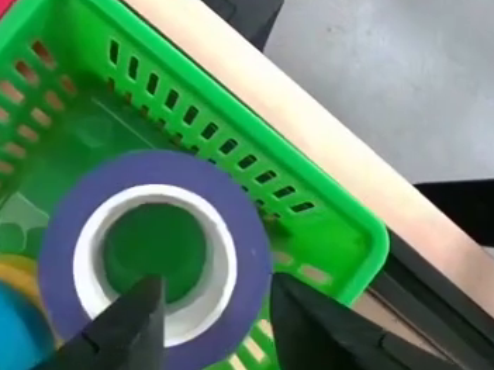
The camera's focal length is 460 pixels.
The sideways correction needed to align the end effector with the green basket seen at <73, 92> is 2 inches left.
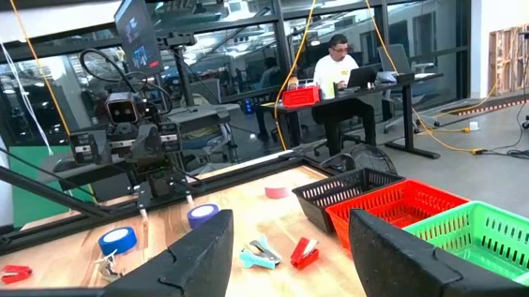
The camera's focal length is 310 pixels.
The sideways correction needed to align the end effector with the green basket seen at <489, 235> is 10 inches right.
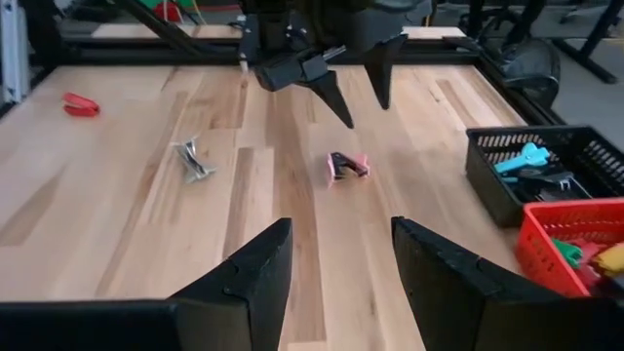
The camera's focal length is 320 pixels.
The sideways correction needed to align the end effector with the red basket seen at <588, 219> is 9 inches right.
